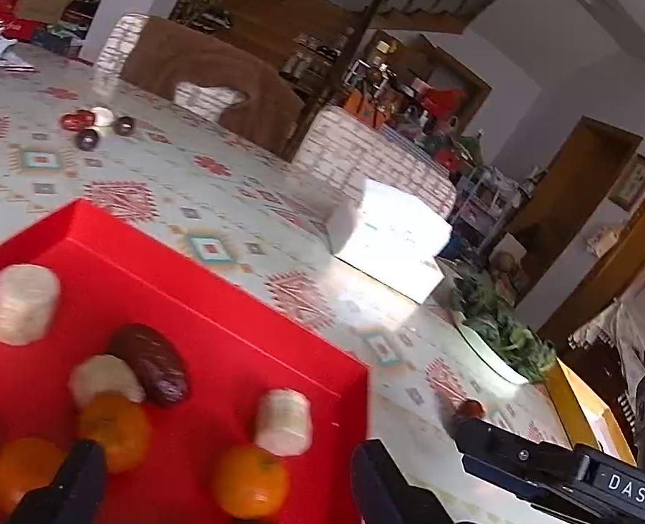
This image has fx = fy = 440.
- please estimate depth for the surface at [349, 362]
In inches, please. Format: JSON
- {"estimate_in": 11.6}
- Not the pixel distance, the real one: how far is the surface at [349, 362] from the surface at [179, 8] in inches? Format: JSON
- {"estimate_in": 133.1}
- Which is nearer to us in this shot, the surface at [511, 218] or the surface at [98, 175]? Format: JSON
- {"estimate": "surface at [98, 175]"}
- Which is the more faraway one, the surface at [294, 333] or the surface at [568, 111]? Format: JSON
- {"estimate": "surface at [568, 111]"}
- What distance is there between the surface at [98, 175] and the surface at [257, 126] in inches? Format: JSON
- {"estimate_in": 24.3}
